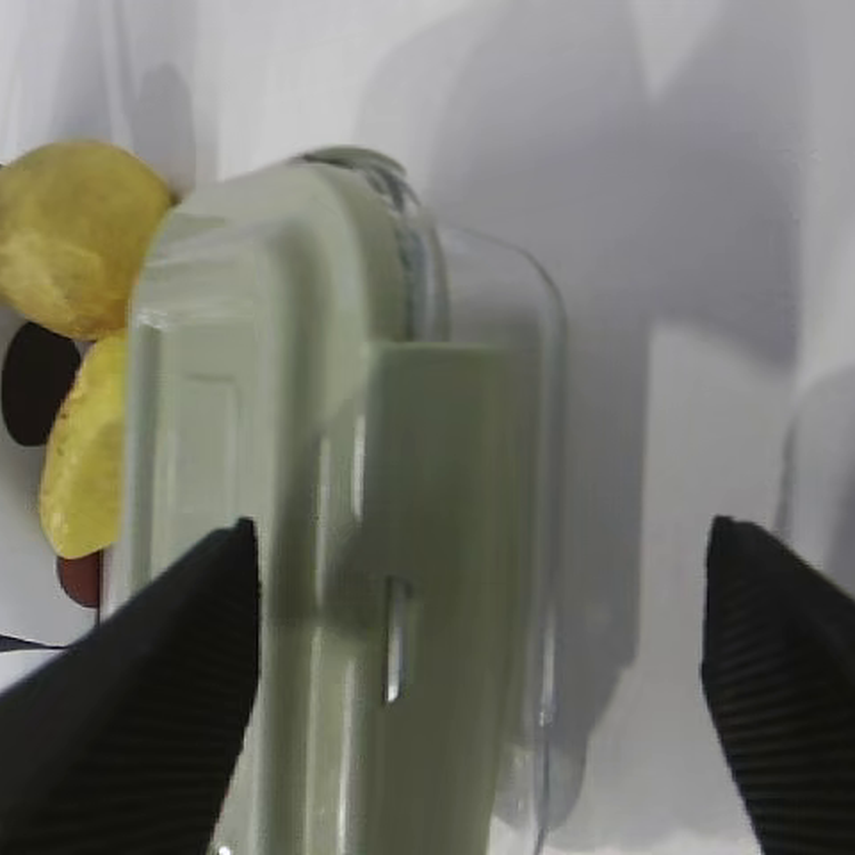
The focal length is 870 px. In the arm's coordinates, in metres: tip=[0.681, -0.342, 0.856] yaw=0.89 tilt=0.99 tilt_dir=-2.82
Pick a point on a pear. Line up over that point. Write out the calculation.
Pear: pixel (50, 241)
Spot straight below the gripper: (690, 548)
Offset right in the picture ≈ -0.242 m
Offset up in the picture ≈ 0.089 m
Picture right, in the arm's axes = (cos(yaw), sin(yaw)) = (cos(0.89), sin(0.89)) = (0.629, 0.777)
Picture up, in the arm's axes = (-sin(yaw), cos(yaw)) = (-0.777, 0.629)
Move = offset right × picture right + offset up × picture up = -0.242 × (0.629, 0.777) + 0.089 × (-0.777, 0.629) = (-0.221, -0.132) m
Target = tip + move = (0.681, -0.342) + (-0.221, -0.132) = (0.460, -0.474) m
Distance to move = √((-0.221)² + (-0.132)²) = 0.257 m
Lined up already (within 0.02 m)? 0.257 ≥ 0.02, so no
